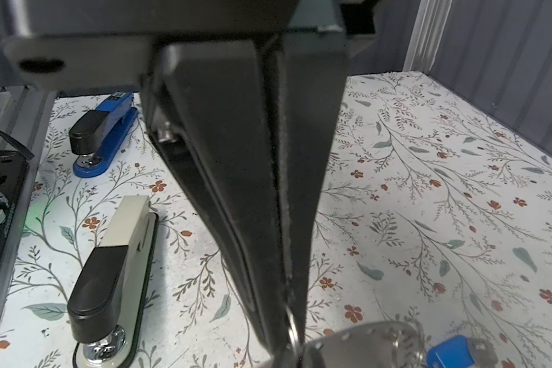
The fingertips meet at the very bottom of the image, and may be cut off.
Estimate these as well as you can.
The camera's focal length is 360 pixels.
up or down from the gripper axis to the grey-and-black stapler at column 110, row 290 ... down
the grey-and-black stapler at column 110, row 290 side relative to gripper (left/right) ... left
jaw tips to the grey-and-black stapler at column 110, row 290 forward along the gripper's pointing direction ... 0.122 meters
